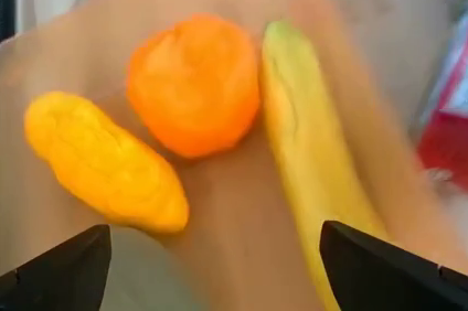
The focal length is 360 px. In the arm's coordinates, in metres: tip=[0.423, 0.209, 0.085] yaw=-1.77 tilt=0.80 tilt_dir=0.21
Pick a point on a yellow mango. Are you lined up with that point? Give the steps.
Yellow mango: pixel (112, 171)
Spot straight below the gripper: (277, 276)
Gap right in the image ≈ -0.068 m
Gap up in the image ≈ 0.048 m
Image right, in the arm's axes = (cos(yaw), sin(yaw)) = (cos(-1.77), sin(-1.77)) = (-0.198, -0.980)
Image up, in the arm's axes = (-sin(yaw), cos(yaw)) = (0.980, -0.198)
Move = gap right × image right + gap up × image up = -0.068 × (-0.198, -0.980) + 0.048 × (0.980, -0.198) = (0.061, 0.057) m
Goal = tip + move = (0.423, 0.209) + (0.061, 0.057) = (0.484, 0.266) m
Distance to move = √(0.061² + 0.057²) = 0.083 m
Lined up (within 0.02 m)? 0.083 ≥ 0.02, so no
